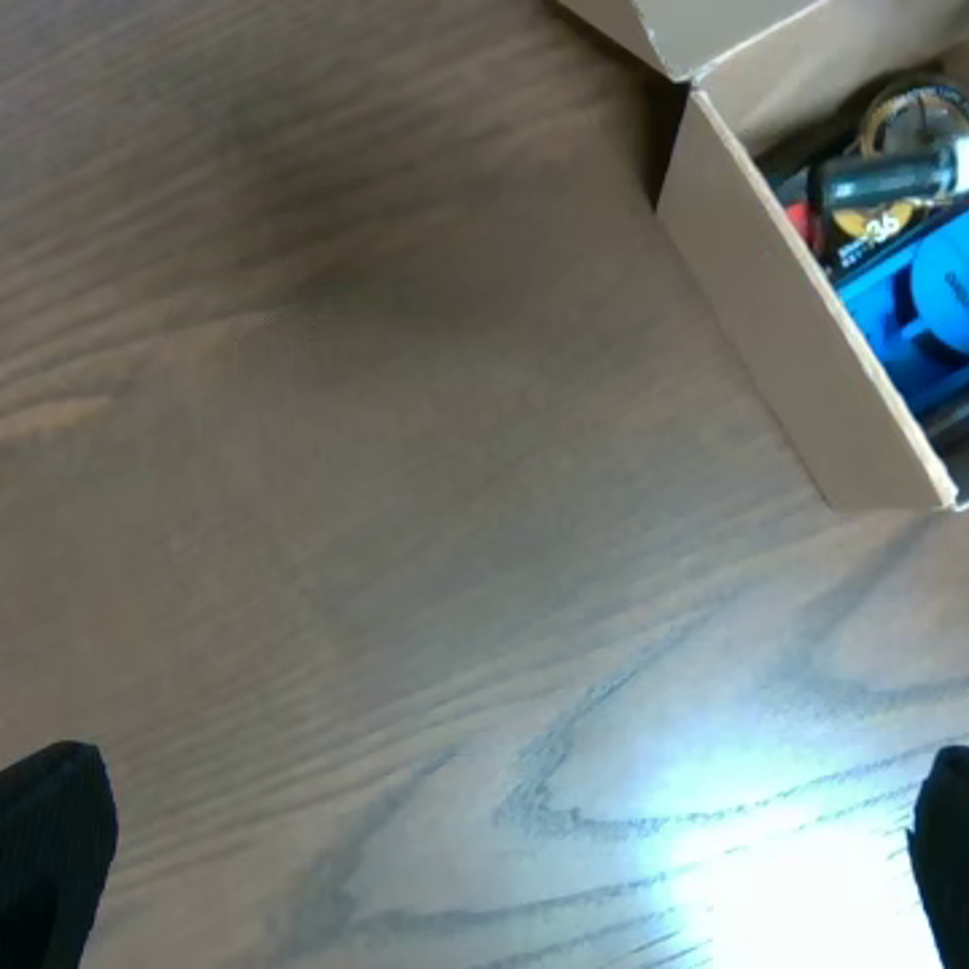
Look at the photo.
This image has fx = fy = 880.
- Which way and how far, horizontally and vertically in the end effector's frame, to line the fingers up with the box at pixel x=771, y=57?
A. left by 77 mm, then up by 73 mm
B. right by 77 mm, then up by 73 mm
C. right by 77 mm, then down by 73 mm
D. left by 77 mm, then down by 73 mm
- B. right by 77 mm, then up by 73 mm
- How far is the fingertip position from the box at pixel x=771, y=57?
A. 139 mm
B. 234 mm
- B. 234 mm
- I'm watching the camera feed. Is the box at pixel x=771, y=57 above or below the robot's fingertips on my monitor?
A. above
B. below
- A. above
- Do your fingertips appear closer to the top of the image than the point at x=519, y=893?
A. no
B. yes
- B. yes
